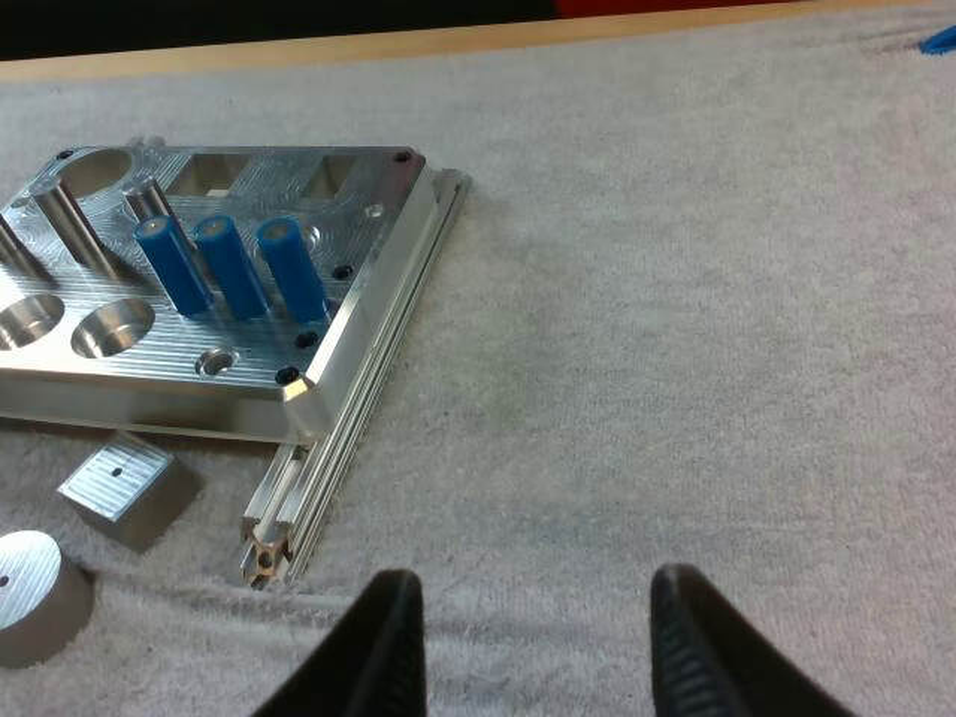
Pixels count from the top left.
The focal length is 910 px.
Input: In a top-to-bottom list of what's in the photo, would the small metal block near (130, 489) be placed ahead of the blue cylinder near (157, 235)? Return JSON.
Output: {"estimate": "no"}
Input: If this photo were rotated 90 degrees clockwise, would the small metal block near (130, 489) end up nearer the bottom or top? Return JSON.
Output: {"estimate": "top"}
